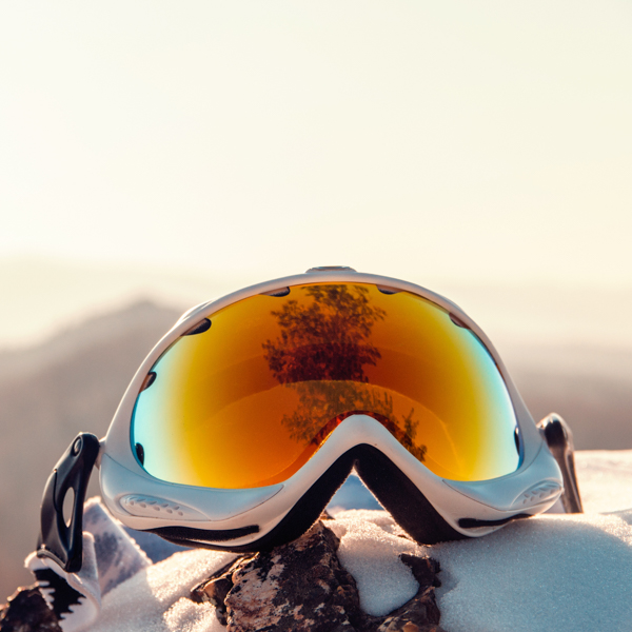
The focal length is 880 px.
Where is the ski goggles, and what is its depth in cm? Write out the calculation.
Pixel: (313, 419)
Edges: (68, 449), (557, 419)
Size in the image = sqrt((557 - 68)^2 + (449 - 419)^2) = 490 px
Real size ≈ 18.9 cm
Depth = focal length * real size / size in the image = 880 * 18.9 / 490 = 33.9 cm
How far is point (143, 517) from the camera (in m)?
0.315
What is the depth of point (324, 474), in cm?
31.0
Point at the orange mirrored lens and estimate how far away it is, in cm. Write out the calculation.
Pixel: (321, 381)
Edges: (138, 400), (501, 378)
Size in the image = sqrt((501 - 138)^2 + (400 - 378)^2) = 364 px
Real size ≈ 14.2 cm
Depth = focal length * real size / size in the image = 880 * 14.2 / 364 = 34.3 cm
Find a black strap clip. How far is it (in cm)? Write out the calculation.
Pixel: (54, 499)
Edges: (56, 561), (82, 432)
Size in the image = sqrt((82 - 56)^2 + (561 - 432)^2) = 132 px
Real size ≈ 5.2 cm
Depth = focal length * real size / size in the image = 880 * 5.2 / 132 = 34.7 cm
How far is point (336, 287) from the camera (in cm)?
35.5
